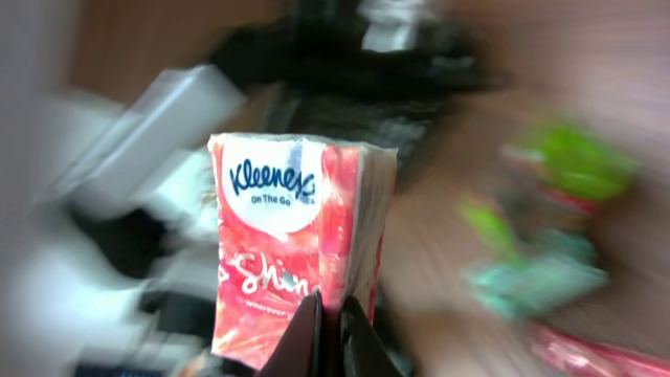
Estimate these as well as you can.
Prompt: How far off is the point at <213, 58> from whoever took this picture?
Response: 0.301 meters

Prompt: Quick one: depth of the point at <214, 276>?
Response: 0.398 meters

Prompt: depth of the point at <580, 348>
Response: 0.308 meters

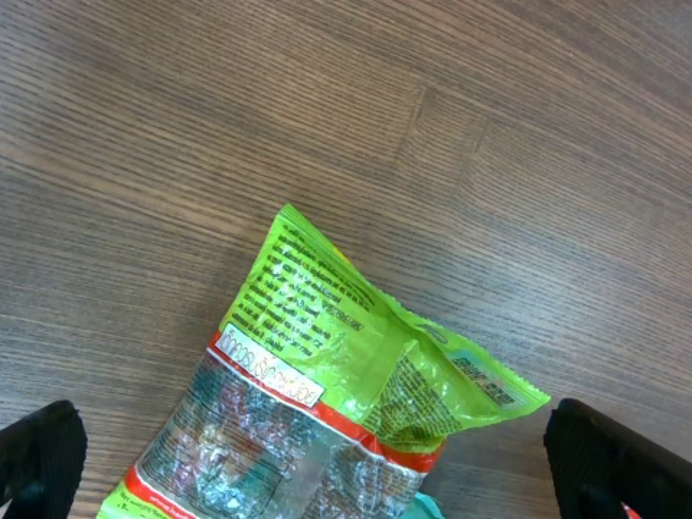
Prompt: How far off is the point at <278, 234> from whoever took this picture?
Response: 0.198 meters

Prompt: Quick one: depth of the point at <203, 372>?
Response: 0.198 meters

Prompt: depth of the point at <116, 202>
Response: 0.188 meters

